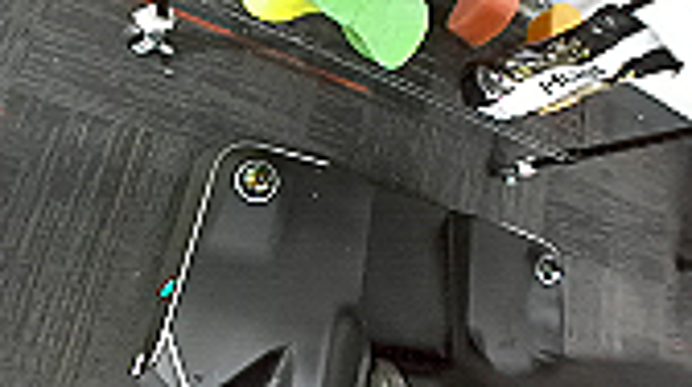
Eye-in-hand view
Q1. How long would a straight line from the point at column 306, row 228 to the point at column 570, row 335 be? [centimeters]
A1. 98.2

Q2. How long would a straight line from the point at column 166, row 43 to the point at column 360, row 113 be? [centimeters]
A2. 41.5

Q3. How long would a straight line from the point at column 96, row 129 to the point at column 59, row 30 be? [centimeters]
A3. 17.5

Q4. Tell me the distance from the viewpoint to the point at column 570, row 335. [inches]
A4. 41.9

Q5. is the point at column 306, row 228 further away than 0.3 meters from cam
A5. Yes

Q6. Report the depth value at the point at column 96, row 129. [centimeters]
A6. 62.5

